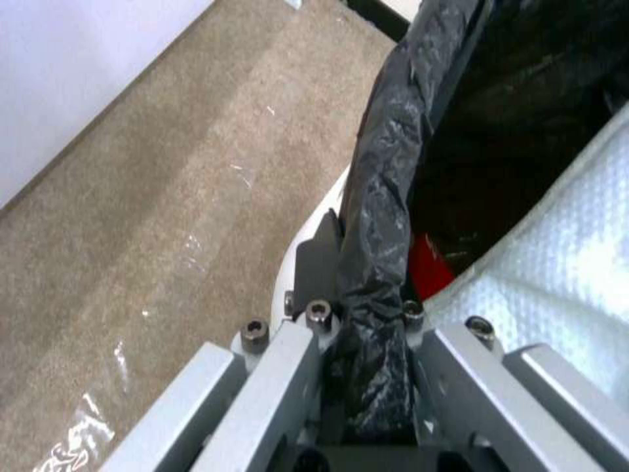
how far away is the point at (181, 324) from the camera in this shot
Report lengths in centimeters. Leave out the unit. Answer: 43.3
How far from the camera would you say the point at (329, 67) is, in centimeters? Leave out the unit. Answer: 72.5
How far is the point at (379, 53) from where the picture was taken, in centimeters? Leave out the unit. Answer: 79.7
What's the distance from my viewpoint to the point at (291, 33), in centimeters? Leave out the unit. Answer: 73.4
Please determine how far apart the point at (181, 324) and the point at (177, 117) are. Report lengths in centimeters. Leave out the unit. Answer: 28.0
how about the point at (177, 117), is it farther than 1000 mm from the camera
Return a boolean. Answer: false
